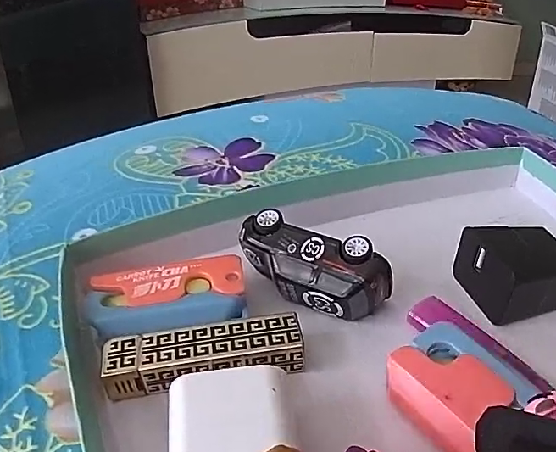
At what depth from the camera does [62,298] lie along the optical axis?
0.674 feet

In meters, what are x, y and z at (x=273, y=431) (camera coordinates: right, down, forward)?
(-0.001, 0.060, 0.145)

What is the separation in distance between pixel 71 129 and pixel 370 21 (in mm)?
876

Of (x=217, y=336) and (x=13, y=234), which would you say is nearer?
(x=217, y=336)

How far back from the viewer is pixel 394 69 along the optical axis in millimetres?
1560

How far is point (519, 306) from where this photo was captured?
0.704 ft

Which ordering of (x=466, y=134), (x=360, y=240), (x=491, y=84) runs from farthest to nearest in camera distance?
1. (x=491, y=84)
2. (x=466, y=134)
3. (x=360, y=240)

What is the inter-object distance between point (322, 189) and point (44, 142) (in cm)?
107.6

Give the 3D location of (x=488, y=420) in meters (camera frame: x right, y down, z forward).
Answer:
(0.055, 0.047, 0.120)

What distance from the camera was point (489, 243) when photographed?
0.223 metres

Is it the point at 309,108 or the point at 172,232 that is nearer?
the point at 172,232

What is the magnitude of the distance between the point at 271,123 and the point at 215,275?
0.678 feet

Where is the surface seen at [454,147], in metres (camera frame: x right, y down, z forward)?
(0.129, -0.066, 0.376)

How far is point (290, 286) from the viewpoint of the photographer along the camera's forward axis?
222mm

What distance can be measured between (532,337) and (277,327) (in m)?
0.117

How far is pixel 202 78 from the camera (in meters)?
1.317

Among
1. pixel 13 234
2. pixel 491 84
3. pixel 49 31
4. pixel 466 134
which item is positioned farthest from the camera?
pixel 491 84

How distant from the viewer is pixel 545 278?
0.688 feet

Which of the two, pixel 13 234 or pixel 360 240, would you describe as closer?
pixel 360 240

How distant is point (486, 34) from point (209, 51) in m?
0.964

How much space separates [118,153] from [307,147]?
5.23 inches

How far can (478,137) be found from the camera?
1.293 feet

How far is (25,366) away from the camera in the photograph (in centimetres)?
21.0
